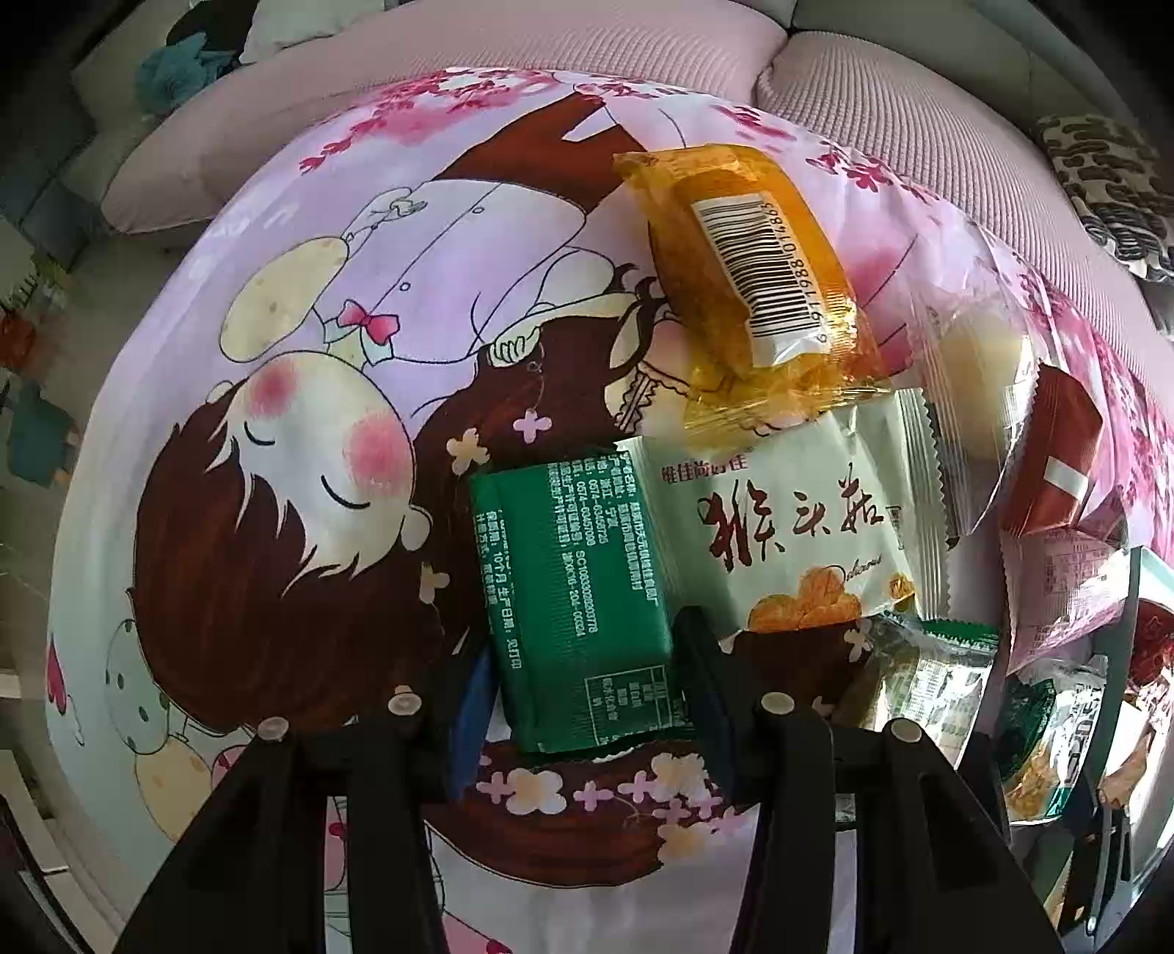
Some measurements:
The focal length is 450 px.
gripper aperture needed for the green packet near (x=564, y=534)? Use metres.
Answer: 0.04m
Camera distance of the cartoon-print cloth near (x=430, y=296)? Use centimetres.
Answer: 14cm
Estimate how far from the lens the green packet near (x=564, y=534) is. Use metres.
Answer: 0.10m
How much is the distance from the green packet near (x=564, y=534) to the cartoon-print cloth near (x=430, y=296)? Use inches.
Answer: 4in
